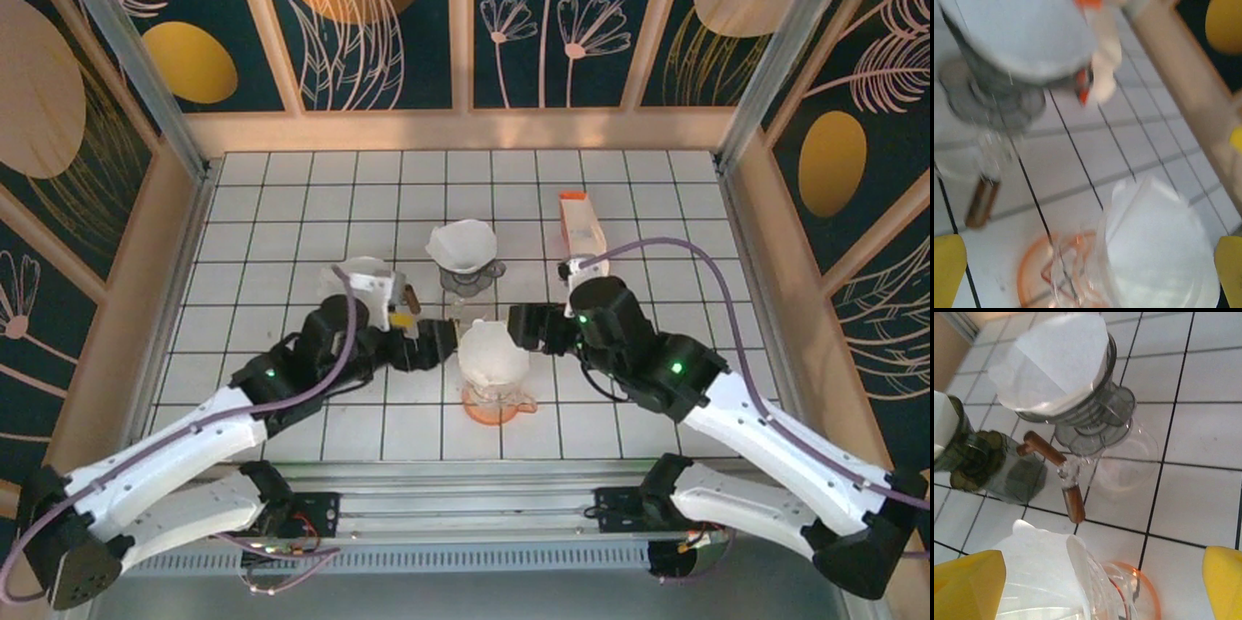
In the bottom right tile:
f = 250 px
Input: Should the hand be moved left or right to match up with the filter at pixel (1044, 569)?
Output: left
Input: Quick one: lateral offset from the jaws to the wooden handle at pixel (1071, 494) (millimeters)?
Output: left by 31
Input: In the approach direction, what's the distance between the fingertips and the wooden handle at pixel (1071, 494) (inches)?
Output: 7.0
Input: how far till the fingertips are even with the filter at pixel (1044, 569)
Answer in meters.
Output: 0.069
